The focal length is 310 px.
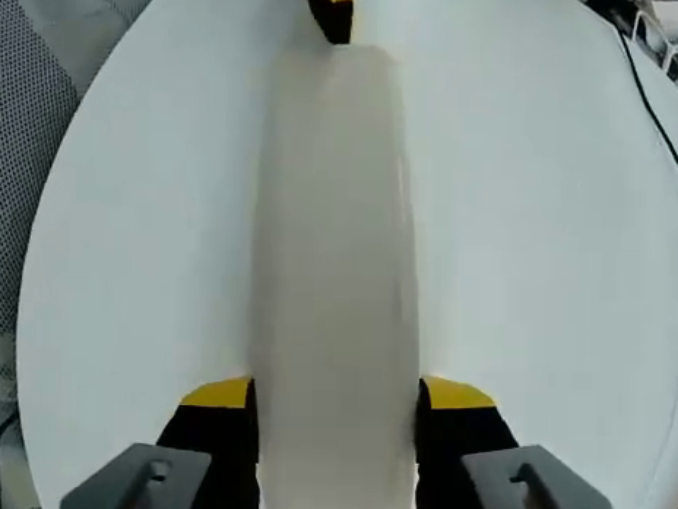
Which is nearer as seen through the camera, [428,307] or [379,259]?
[379,259]

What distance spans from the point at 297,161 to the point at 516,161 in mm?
130

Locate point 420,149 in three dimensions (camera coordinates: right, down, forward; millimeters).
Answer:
(43, -55, 153)

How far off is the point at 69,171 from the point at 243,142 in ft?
0.407

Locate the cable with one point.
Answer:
(672,151)

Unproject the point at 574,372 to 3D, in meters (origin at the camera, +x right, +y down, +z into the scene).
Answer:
(0.142, 0.072, 0.136)

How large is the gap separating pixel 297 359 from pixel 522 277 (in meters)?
0.122

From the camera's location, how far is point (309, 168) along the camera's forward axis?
11.9 centimetres

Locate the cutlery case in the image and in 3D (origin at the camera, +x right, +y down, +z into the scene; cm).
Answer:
[333, 297], at (-0.2, 1.5, 10.7)

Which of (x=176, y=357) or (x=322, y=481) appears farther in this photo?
(x=176, y=357)

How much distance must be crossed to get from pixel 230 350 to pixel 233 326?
0.011 metres

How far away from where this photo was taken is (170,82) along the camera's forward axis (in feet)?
0.500

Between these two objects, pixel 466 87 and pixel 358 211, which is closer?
pixel 358 211

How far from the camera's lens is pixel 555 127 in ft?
0.552

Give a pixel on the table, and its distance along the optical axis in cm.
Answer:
[534, 239], 14.9 cm

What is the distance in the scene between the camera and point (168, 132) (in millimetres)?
145

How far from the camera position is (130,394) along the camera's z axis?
0.117 m

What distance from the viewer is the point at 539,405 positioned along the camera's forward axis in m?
0.131

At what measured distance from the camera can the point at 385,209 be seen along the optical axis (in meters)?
0.116

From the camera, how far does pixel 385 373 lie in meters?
0.100
